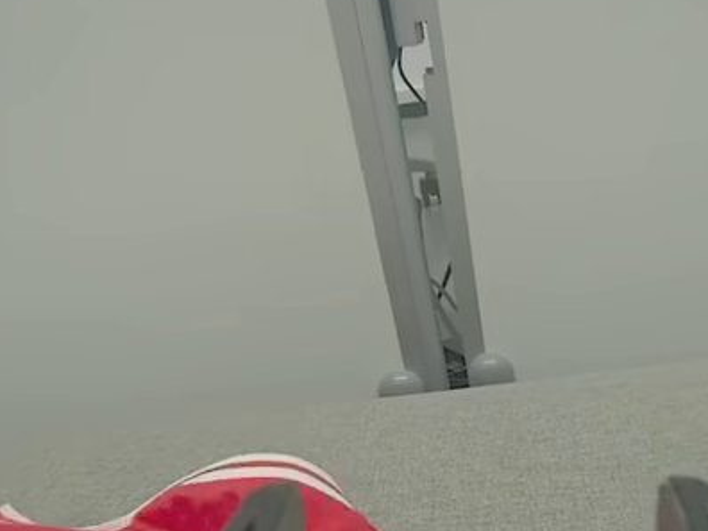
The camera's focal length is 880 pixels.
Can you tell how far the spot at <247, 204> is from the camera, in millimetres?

About 720mm

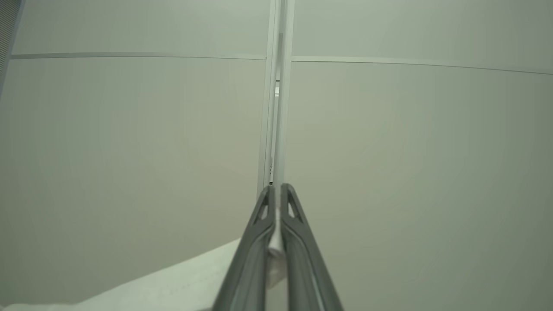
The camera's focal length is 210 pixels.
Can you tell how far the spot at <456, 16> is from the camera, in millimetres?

About 598mm

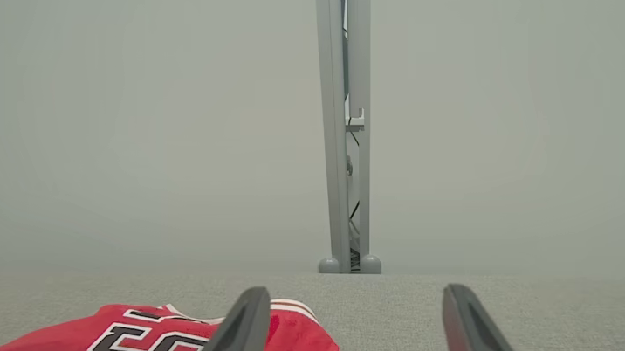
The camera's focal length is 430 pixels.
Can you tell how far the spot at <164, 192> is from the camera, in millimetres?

About 795mm

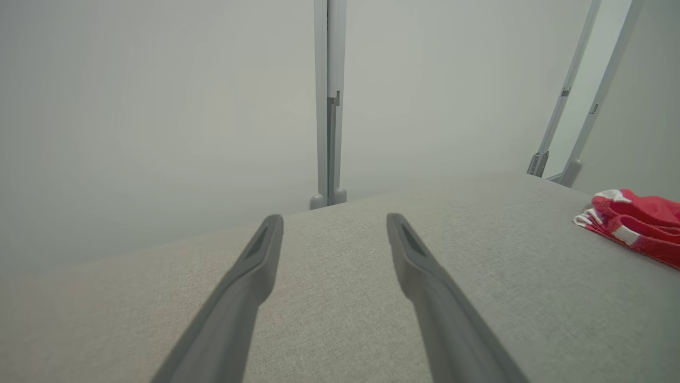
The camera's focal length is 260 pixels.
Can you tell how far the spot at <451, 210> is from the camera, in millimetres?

About 408mm

